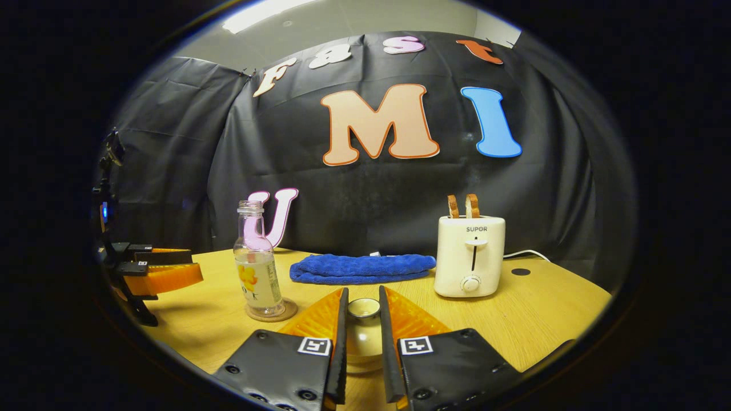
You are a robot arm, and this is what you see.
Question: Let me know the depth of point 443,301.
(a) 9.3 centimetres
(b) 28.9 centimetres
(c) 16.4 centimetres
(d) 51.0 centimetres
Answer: b

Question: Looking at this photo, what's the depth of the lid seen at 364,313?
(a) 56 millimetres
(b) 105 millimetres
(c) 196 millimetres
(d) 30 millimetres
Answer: b

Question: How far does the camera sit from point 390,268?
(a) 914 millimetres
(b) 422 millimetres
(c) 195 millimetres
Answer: b

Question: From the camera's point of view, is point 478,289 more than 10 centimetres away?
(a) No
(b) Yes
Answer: b

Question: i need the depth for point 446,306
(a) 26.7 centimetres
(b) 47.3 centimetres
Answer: a

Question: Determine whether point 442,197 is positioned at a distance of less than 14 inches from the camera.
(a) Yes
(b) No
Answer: b

